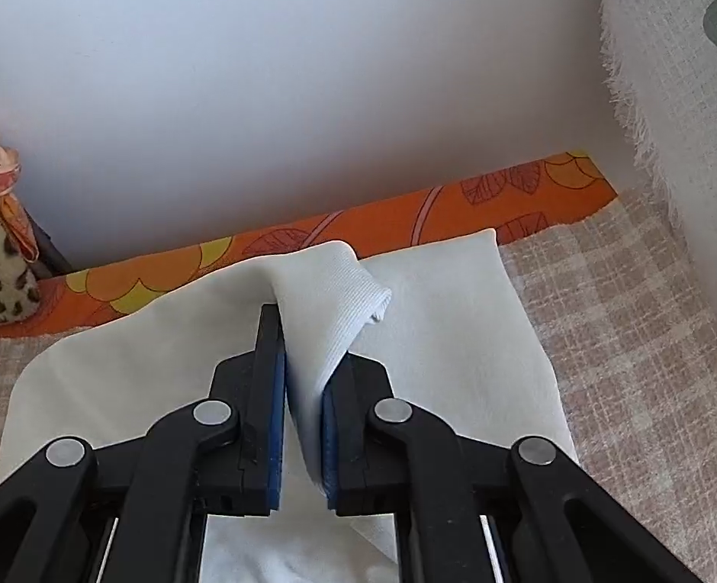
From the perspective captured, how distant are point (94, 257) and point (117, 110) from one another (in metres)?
0.187

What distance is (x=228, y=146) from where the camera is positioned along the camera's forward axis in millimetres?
371

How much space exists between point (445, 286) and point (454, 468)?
0.477ft

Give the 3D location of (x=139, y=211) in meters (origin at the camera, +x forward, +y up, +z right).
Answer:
(0.407, 0.071, -0.207)

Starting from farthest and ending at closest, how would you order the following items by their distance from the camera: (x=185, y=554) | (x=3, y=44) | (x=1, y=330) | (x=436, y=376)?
1. (x=1, y=330)
2. (x=3, y=44)
3. (x=436, y=376)
4. (x=185, y=554)

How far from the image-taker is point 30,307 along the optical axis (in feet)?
1.094

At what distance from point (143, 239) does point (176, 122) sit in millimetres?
141

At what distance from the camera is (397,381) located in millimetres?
195

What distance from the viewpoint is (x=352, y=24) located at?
30.6 centimetres

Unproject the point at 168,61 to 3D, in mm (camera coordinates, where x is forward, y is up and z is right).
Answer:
(301, 170, -141)

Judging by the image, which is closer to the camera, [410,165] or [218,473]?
[218,473]

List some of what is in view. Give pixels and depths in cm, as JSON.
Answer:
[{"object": "orange patterned sheet", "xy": [403, 215], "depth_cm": 35.1}, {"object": "pink checked cover", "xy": [647, 375], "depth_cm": 24.0}, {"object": "cream garment", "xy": [335, 299], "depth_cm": 10.9}]

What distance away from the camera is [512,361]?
192mm

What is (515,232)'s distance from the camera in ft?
1.073

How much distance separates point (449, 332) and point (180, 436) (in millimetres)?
146

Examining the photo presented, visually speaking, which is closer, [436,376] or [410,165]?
[436,376]

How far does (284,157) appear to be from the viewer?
1.276ft

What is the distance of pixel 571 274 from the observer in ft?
0.950
